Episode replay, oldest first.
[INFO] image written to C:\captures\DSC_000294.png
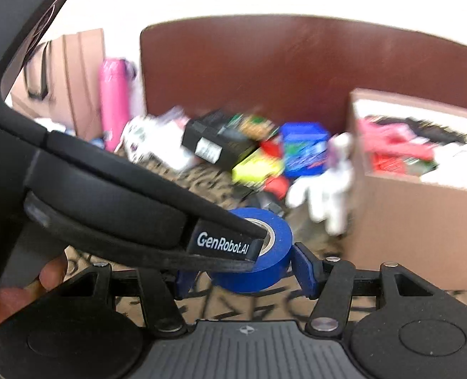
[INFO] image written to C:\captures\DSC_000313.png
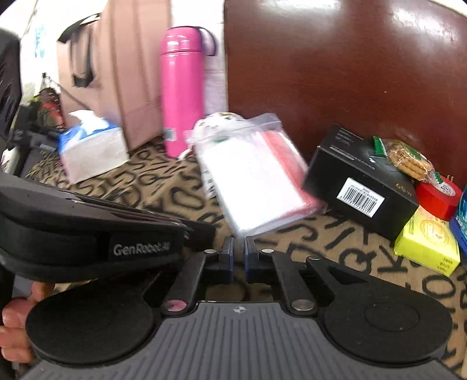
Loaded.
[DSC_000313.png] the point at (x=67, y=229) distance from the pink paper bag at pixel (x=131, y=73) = 12.1 inches.
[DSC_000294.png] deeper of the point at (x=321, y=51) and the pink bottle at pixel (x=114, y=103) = The pink bottle at pixel (x=114, y=103).
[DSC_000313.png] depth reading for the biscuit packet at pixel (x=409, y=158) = 6.2 inches.
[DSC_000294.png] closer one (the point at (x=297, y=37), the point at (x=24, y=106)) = The point at (x=297, y=37).
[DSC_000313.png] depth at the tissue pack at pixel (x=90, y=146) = 9.7 inches.
